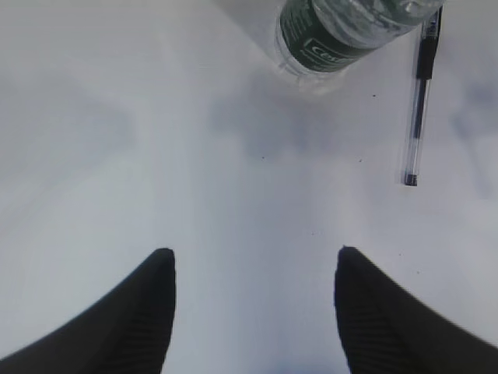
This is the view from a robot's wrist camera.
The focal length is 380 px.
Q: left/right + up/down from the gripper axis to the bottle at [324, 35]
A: Shift 3.7 centimeters right and 6.8 centimeters up.
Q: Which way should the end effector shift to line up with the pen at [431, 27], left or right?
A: From what I can see, right.
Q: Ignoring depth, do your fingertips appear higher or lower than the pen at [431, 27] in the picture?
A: The fingertips are lower in the picture.
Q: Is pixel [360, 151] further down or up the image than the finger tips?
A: In the image, pixel [360, 151] appears further up.
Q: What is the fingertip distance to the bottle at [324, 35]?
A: About 14.0 centimeters straight-line.
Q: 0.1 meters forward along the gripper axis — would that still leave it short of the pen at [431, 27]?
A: Yes.
